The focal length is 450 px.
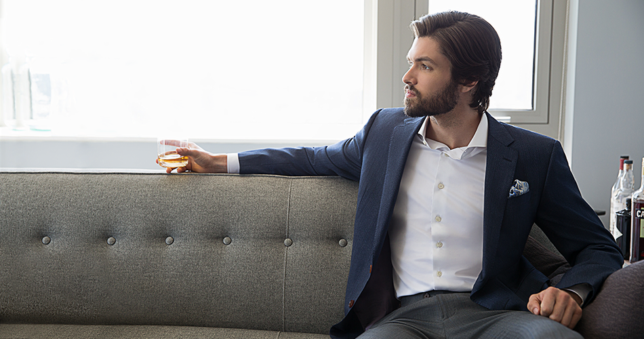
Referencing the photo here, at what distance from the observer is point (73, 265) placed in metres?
1.33

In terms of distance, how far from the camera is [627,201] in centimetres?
156

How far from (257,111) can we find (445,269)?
5.66ft

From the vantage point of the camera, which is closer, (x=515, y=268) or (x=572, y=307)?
(x=572, y=307)

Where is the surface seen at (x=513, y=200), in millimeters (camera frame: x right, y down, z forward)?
(499, 80, 1175)

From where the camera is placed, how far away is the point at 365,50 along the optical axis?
2463mm

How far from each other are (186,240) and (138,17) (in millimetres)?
1812

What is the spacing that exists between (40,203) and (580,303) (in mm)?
1509

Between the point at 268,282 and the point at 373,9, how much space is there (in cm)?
165

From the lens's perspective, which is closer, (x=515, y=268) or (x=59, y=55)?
(x=515, y=268)

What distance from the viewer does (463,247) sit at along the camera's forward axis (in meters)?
1.21

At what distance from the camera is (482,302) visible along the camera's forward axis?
45.1 inches

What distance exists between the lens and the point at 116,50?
2.67 metres

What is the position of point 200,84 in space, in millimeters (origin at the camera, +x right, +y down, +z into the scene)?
(-717, -502, 2658)

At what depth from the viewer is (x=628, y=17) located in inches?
84.7

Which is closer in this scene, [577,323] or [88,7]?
[577,323]

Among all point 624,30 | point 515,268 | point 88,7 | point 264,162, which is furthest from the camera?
point 88,7

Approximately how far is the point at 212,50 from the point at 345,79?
2.60ft

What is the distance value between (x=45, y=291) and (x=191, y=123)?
1.50 metres

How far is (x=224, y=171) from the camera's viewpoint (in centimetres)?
149

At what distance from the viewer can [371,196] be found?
1276 millimetres

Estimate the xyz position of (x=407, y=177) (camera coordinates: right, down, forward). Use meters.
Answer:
(0.24, 0.02, 1.29)

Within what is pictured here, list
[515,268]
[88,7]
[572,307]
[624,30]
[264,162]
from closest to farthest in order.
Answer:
[572,307], [515,268], [264,162], [624,30], [88,7]
